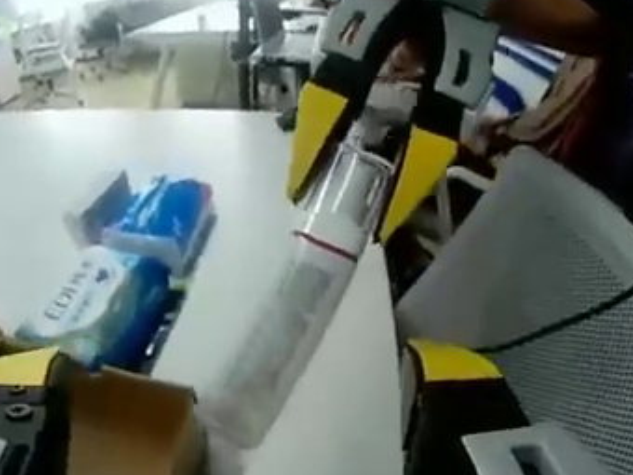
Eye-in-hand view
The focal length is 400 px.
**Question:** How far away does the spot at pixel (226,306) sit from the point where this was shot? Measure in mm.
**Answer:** Approximately 393 mm.

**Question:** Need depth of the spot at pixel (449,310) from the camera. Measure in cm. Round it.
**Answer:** Approximately 35 cm.

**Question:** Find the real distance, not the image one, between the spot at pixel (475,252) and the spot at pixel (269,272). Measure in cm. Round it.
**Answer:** Approximately 22 cm.

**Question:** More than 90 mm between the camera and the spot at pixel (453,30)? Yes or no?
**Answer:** Yes.

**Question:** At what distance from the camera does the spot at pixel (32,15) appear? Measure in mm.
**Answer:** Approximately 3185 mm.

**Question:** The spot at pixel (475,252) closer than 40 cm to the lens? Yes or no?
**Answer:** Yes.

